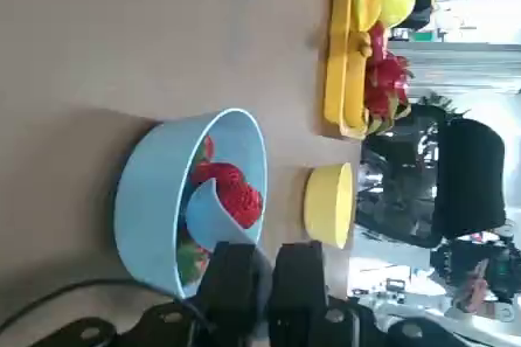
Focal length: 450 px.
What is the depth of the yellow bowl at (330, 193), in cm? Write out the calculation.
Actual size ≈ 10.0 cm
Opposite edges: (324, 241), (333, 165)
Size in the image = √((333 - 324)² + (241 - 165)²) = 77 px
Distance = focal length × actual size / size in the image = 450 × 10.0 / 77 = 58.4 cm
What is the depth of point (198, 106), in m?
0.32
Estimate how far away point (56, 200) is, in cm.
20.5
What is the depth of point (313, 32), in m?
0.60
